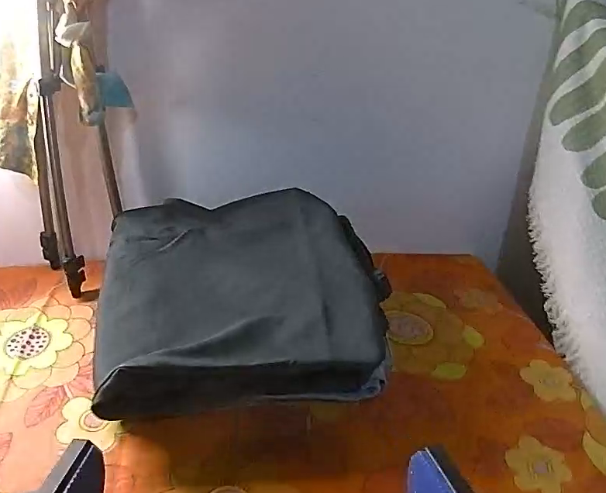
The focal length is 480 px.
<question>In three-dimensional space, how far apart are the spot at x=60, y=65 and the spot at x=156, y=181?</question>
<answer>From the spot at x=60, y=65 to the spot at x=156, y=181 it is 0.198 metres.</answer>
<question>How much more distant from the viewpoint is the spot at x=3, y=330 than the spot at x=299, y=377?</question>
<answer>The camera's distance to the spot at x=3, y=330 is greater than its distance to the spot at x=299, y=377 by 0.096 metres.</answer>
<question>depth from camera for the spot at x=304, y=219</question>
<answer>Looking through the camera, the spot at x=304, y=219 is about 0.503 metres away.</answer>
